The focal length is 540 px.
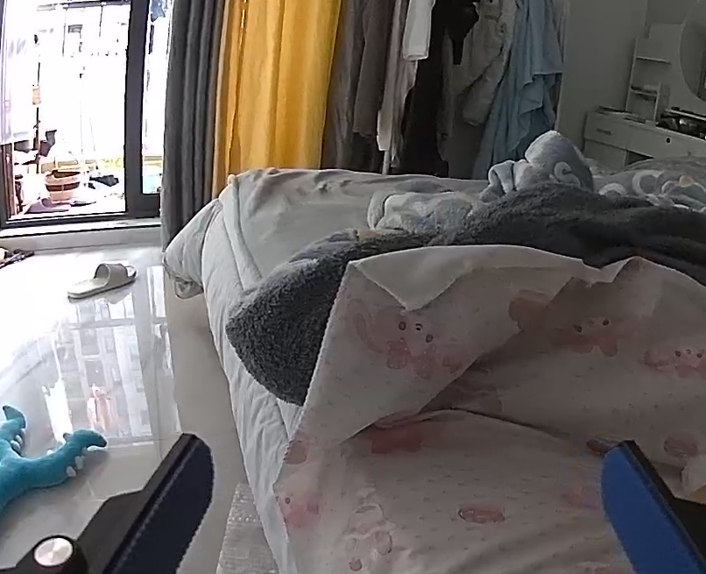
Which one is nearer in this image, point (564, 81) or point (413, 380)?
point (413, 380)

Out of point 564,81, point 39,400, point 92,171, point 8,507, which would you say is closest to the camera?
point 8,507

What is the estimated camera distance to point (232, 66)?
173.5 cm

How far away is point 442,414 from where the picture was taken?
1.317 feet

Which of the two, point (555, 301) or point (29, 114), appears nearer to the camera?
point (555, 301)

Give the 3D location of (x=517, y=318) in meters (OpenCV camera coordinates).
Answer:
(0.113, 0.022, 0.361)

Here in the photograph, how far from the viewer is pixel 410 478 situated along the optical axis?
13.87 inches

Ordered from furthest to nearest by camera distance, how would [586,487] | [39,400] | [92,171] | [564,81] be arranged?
[92,171]
[564,81]
[39,400]
[586,487]

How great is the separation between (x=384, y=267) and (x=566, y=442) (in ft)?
0.64

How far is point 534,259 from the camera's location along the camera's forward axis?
353mm

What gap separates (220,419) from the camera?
1.08 m

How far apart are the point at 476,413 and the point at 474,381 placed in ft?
0.08

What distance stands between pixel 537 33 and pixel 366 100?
0.73m

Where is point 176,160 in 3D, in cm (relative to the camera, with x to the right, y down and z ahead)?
(-62.0, -43.7, 177.7)

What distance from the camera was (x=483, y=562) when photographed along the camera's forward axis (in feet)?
0.91

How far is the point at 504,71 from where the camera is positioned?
6.470 ft

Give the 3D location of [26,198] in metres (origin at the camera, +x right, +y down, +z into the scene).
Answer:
(-1.600, -0.431, 2.260)

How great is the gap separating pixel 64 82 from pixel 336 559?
2.95m

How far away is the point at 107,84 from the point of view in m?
2.55

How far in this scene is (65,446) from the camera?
2.862 feet

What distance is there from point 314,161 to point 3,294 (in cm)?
122.2

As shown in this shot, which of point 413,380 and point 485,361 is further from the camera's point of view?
point 485,361

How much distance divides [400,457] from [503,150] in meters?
1.92
